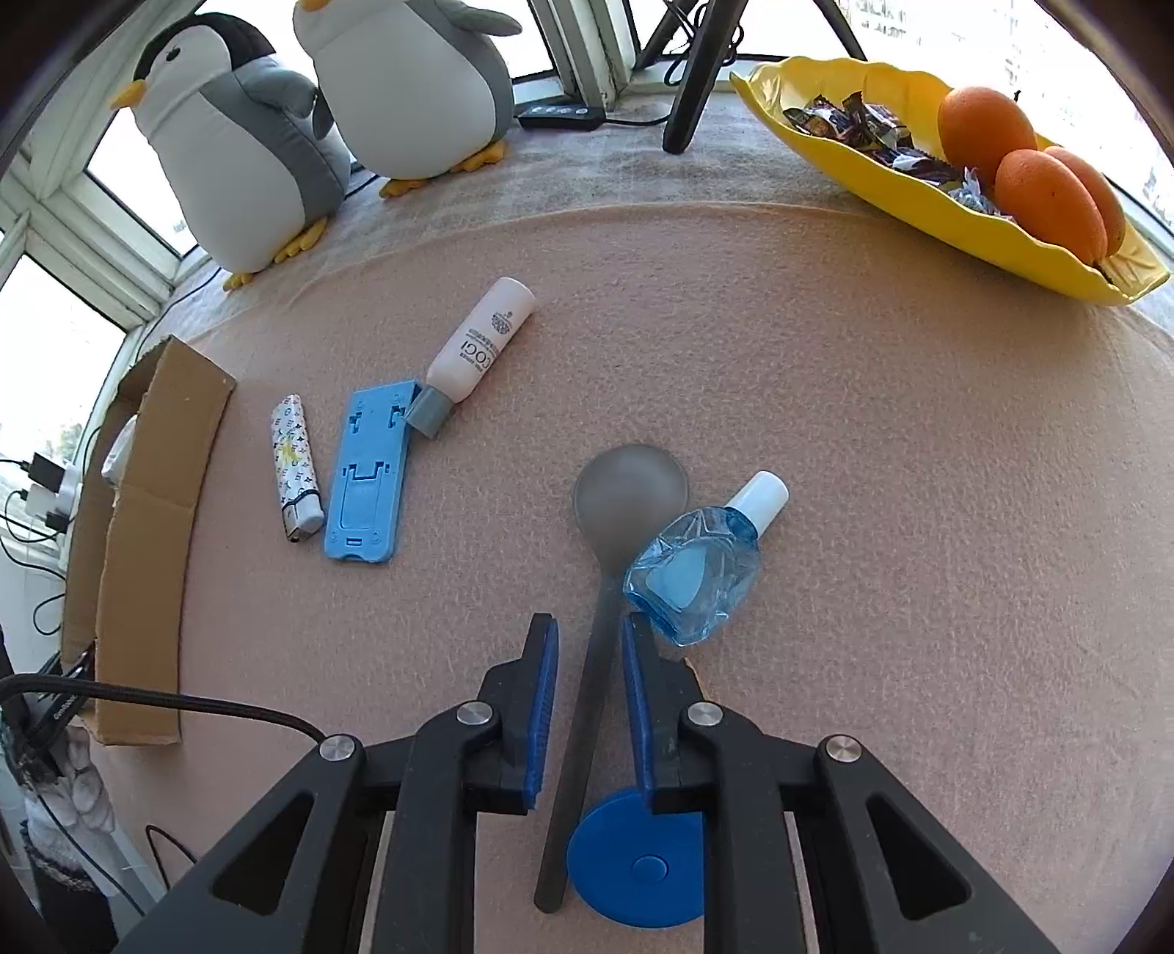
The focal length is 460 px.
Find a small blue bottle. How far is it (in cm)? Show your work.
Position in the image: (690, 577)
Edge pixels: (680, 517), (751, 584)
Size in the image = sqrt((751 - 680)^2 + (584 - 517)^2) = 98 px
Real size: about 2.7 cm
Depth = focal length * real size / size in the image = 460 * 2.7 / 98 = 12.7 cm
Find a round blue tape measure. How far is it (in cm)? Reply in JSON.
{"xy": [633, 862], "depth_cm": 10.0}
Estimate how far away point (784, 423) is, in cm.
14.2
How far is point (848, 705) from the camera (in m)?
0.11
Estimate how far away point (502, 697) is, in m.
0.09
